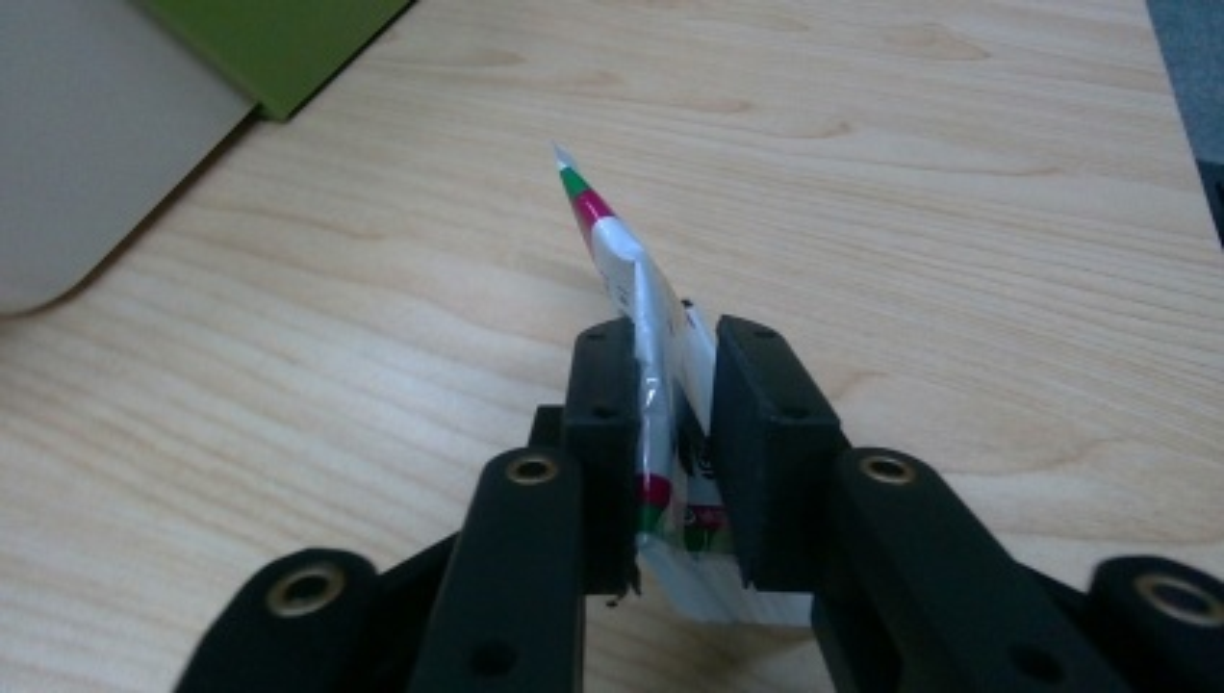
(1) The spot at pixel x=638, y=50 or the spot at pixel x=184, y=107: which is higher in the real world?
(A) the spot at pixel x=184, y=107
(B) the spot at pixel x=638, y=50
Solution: A
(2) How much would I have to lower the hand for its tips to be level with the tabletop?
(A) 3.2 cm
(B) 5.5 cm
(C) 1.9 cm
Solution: A
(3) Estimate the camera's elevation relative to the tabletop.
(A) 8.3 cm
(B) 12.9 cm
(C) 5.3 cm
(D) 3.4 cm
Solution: B
